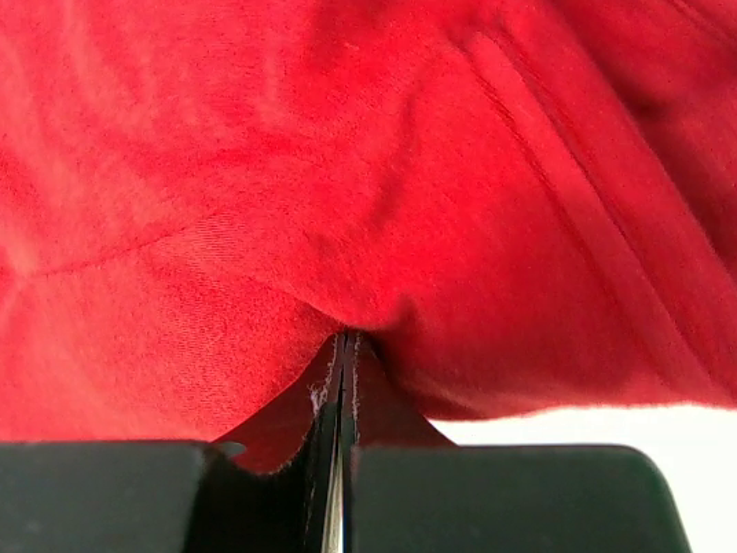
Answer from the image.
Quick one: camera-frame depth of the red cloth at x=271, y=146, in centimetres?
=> 13.2 cm.
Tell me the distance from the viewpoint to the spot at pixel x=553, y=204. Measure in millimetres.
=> 113 mm.
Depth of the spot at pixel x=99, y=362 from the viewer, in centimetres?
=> 16.0 cm.
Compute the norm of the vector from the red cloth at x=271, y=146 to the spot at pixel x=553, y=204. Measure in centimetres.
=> 6.7 cm.
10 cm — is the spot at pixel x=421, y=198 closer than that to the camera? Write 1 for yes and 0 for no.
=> 0
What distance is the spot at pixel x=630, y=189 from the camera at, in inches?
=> 4.1 in.
